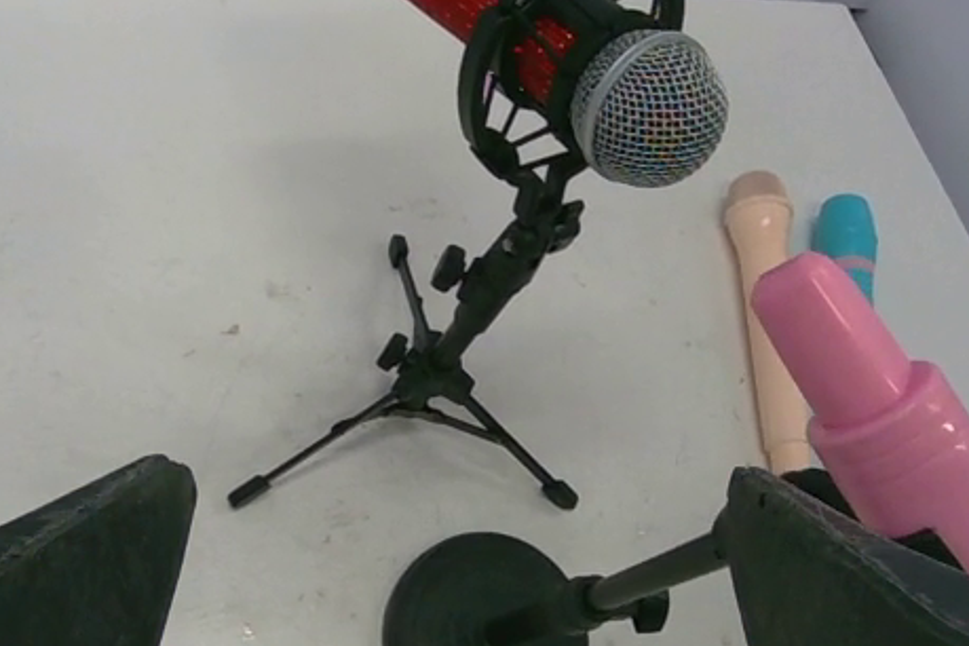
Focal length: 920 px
Query: To get to the pink plastic toy microphone at pixel 896,440, must the tripod at pixel 425,353 move right or left in the picture?
Result: Right
Query: which direction in depth does the tripod at pixel 425,353 travel to get to the pink plastic toy microphone at pixel 896,440: farther from the camera or closer to it?
Result: Closer
